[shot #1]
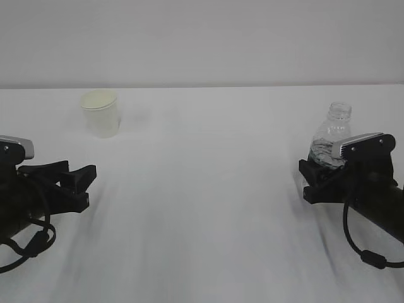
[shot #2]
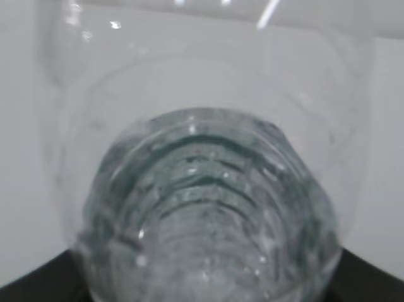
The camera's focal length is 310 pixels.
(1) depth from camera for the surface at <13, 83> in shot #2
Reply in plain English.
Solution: About 27.5 centimeters.
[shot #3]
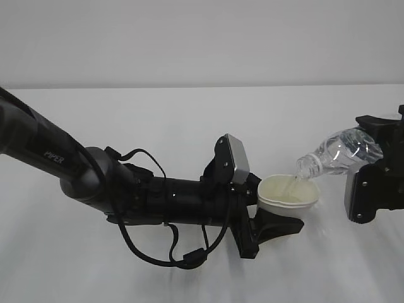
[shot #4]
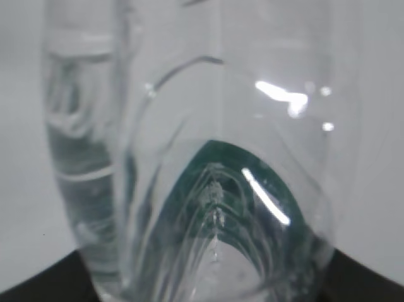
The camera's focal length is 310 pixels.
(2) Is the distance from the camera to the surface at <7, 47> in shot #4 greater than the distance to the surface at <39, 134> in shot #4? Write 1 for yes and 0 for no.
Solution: 0
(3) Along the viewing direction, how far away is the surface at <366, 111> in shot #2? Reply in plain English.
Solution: Around 24.8 centimeters.
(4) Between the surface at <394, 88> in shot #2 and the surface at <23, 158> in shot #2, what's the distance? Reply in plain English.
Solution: 29.7 centimeters or so.
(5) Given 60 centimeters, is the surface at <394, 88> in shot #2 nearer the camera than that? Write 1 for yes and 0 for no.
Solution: 1
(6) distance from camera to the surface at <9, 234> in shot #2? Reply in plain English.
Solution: That's 16.3 centimeters.
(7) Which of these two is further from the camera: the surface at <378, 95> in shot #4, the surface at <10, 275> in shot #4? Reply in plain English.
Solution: Farther: the surface at <378, 95> in shot #4
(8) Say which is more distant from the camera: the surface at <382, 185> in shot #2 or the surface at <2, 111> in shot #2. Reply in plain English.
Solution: The surface at <2, 111> in shot #2, it's more distant.
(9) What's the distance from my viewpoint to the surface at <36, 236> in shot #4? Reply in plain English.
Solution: 23.3 centimeters.
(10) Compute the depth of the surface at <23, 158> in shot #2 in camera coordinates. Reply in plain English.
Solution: Close to 20.6 centimeters.
